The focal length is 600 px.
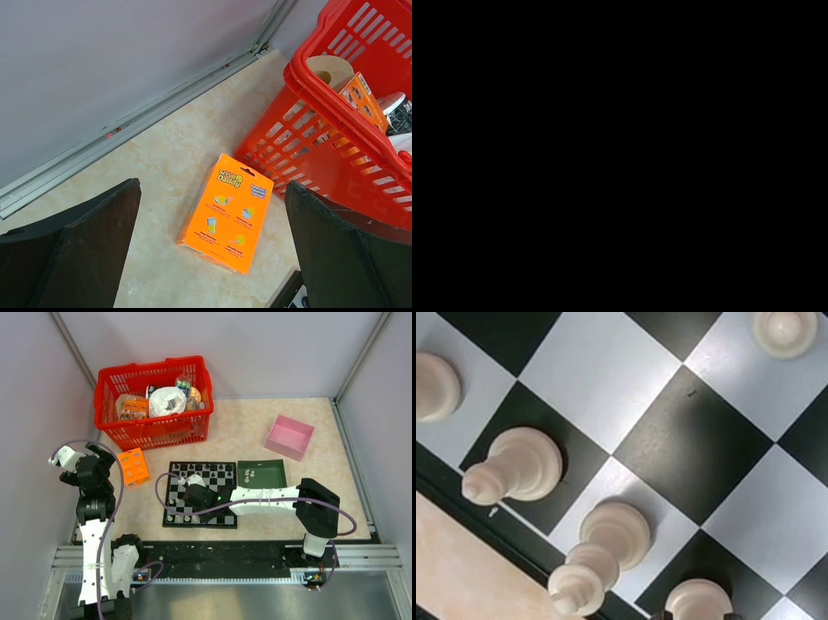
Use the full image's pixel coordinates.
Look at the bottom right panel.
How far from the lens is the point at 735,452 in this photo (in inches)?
6.26

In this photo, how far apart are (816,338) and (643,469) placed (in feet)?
0.186

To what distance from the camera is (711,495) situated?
0.163 metres

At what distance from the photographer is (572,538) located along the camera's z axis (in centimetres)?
17.6

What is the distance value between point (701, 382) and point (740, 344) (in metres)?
0.014

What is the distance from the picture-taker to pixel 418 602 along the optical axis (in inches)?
8.41

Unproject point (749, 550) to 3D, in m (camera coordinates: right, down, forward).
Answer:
(0.036, 0.024, 0.164)

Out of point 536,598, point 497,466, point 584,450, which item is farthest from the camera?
point 536,598

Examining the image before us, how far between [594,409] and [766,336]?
0.052m

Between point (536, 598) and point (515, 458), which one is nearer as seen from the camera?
point (515, 458)

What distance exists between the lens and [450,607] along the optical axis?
0.211m

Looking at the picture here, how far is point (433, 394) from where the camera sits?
0.165 m

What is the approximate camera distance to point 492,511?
179 mm

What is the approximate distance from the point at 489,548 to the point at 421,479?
33 millimetres

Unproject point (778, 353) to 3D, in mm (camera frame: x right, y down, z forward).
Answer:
(38, -27, 144)

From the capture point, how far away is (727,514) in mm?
164

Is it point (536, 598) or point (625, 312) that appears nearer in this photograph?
point (625, 312)

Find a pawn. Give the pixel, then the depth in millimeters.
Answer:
[785,323], 128 millimeters
